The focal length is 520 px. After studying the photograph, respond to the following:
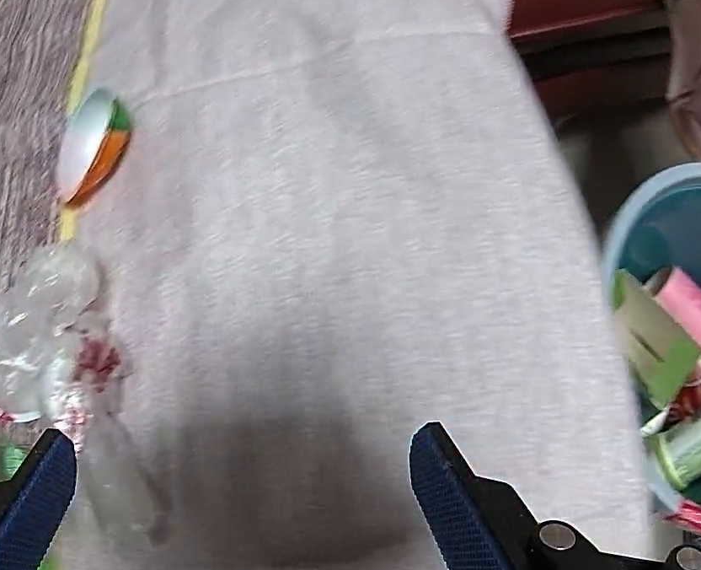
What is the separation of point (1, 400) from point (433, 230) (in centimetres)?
20.0

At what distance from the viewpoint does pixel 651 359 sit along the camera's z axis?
0.333 meters

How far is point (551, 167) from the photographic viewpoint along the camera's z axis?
23.6 cm

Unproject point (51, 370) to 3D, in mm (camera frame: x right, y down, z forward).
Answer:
(-121, 35, 185)

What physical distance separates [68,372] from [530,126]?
0.245 meters

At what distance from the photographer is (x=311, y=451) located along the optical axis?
0.200 meters

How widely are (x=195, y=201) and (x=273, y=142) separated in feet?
0.163

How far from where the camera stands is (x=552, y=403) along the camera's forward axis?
0.196 meters

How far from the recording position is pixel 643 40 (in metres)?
0.529

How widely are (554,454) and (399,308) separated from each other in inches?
3.52

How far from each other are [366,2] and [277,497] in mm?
276

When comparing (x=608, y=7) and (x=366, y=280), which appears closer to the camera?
(x=366, y=280)

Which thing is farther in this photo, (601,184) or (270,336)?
(601,184)

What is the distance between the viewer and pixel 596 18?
46.4 centimetres

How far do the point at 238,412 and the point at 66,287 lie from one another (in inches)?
3.69

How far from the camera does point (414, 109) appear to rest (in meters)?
0.251

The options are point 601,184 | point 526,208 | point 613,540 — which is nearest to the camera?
point 613,540

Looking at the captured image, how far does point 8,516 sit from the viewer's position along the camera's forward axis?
70 millimetres

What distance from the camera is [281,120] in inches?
10.21

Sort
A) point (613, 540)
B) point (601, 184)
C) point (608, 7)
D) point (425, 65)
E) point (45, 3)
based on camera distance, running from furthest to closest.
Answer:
point (601, 184), point (608, 7), point (45, 3), point (425, 65), point (613, 540)

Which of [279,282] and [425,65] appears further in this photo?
[425,65]

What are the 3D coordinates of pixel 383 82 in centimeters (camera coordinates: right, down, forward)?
(2.1, -10.6, 26.0)

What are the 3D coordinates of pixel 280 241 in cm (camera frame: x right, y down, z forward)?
(-3.2, -2.0, 23.5)
